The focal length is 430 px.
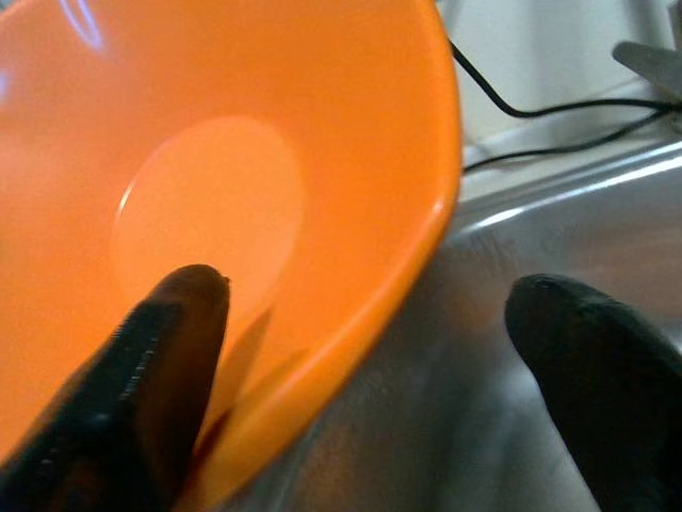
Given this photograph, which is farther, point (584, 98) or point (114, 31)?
point (584, 98)

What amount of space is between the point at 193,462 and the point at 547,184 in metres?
0.35

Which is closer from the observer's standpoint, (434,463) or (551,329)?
(551,329)

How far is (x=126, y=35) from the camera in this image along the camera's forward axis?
0.16 metres

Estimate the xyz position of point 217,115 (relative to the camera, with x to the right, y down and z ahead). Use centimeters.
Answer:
(-4.8, -5.2, 16.4)

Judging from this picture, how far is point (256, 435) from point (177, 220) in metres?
0.11

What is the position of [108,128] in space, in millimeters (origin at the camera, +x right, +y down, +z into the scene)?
(-97, -50, 174)

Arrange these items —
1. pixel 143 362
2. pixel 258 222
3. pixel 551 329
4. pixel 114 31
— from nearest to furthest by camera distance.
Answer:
pixel 143 362 < pixel 551 329 < pixel 258 222 < pixel 114 31

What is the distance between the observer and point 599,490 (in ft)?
0.24

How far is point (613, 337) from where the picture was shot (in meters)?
0.07

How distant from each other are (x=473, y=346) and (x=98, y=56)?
1.114 ft

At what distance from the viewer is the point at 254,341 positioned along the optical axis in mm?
107

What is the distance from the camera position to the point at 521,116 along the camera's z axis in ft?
1.12

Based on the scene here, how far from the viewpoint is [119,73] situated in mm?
169

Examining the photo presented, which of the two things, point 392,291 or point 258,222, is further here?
point 258,222

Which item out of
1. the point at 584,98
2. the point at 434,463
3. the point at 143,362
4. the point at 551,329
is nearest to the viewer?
the point at 143,362

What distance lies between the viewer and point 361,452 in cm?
25.6

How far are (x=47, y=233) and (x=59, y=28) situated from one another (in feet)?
0.26

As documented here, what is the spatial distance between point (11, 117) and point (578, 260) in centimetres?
37.8

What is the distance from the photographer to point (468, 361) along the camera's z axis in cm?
37.3

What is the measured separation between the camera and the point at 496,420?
0.36 m

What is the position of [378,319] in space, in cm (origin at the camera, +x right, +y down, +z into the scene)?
(0.6, 1.2, 7.0)

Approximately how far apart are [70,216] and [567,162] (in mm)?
377
